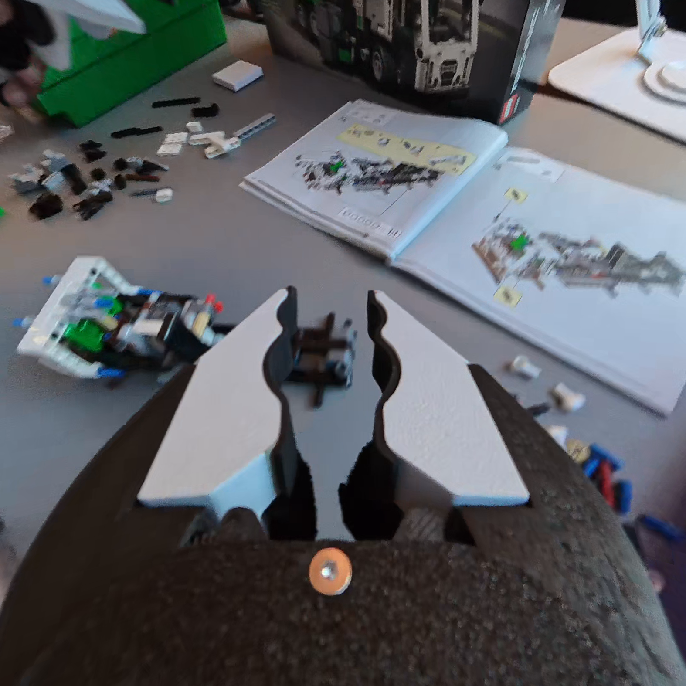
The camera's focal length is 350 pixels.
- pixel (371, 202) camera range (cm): 29
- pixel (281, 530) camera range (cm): 20
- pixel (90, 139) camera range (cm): 42
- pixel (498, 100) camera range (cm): 32
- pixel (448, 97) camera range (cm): 35
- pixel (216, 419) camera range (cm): 8
